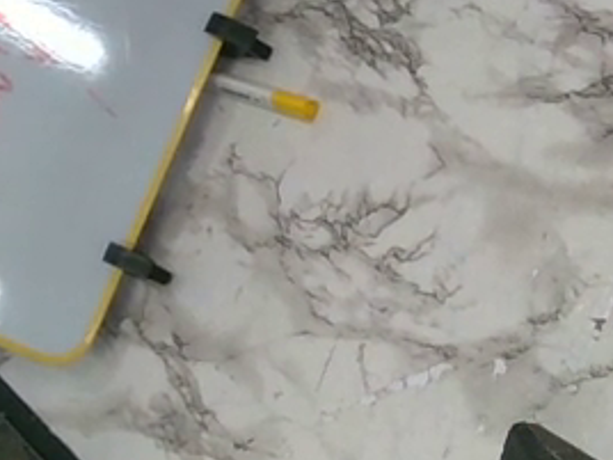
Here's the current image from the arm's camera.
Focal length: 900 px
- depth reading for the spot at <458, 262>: 42.1cm
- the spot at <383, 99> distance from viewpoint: 48.8cm
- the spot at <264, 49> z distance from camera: 55.7cm
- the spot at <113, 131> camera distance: 55.2cm
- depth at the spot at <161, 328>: 54.8cm
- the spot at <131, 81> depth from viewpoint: 55.3cm
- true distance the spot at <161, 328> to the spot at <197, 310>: 3.3cm
